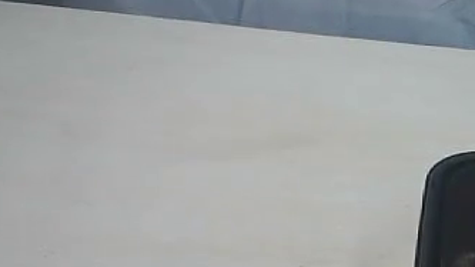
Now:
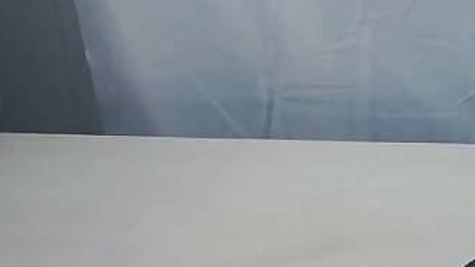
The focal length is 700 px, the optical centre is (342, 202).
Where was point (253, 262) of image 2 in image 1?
[217, 149]
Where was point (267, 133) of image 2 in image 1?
[238, 19]
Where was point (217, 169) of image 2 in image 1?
[184, 52]
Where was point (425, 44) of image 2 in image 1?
out of view
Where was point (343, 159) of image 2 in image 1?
[316, 52]
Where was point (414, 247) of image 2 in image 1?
[384, 146]
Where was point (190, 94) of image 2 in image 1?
out of view
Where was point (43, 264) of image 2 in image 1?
out of view
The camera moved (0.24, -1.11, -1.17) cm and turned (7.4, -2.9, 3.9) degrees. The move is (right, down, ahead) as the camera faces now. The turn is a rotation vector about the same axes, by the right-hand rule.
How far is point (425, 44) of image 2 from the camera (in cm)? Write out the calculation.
Same point in image 1: out of view, so can't triangulate
Depth ≈ 70.2 cm
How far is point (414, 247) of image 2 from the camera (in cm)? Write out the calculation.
Same point in image 1: (384, 146)
Lens distortion: small
With the camera's turn undone = (384, 146) rotated by (-7.4, 2.9, -3.9) degrees = (419, 233)
Disparity in y = 233 - 247 = -14 px
Pixels from centre = 233 - 202 = 31 px
Depth = (focal length · move down - pixels from centre · move ahead) / disparity = (700 · (-1.11) - 31 · (-1.17)) / (-14) = (-777 - (-36.27)) / (-14) = -740.73 / (-14) = 52.9 cm
